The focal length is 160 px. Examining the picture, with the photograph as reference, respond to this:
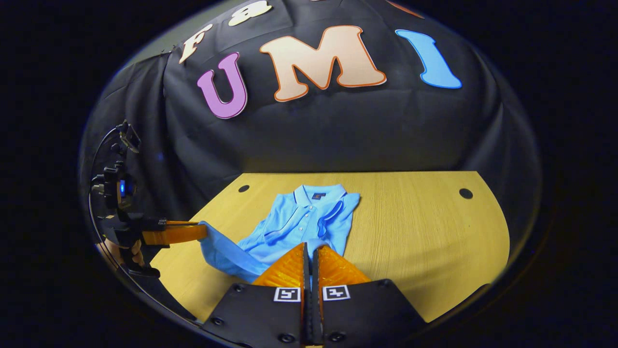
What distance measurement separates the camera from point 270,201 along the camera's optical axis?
1.684 ft

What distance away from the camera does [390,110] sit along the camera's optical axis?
0.39 meters

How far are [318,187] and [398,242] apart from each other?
1.066ft

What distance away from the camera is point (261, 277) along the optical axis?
0.08 m

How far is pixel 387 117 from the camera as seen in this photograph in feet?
1.32

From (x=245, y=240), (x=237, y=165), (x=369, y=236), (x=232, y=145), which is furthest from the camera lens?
(x=237, y=165)

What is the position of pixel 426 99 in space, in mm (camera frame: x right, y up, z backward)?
(361, 274, -314)

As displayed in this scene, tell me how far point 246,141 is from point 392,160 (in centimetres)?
58.5

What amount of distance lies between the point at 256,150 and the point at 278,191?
0.23 meters

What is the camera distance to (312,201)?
0.48 meters

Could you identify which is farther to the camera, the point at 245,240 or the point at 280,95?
the point at 280,95

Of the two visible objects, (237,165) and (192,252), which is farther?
(237,165)

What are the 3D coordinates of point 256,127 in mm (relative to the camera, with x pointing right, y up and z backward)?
(-210, 224, -554)

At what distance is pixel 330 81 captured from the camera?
15.07 inches

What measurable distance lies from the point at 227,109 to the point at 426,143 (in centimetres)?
75.8

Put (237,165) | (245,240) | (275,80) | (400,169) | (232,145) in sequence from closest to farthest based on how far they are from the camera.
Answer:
(245,240)
(275,80)
(400,169)
(232,145)
(237,165)

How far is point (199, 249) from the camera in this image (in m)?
0.35

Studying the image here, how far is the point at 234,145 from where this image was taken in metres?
0.64

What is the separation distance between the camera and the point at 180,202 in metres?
0.72

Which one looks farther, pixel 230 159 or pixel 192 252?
pixel 230 159

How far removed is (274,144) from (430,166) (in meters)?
0.61

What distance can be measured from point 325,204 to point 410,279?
12.70 inches

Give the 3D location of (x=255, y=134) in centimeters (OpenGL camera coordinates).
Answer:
(-21.9, 20.1, -57.5)
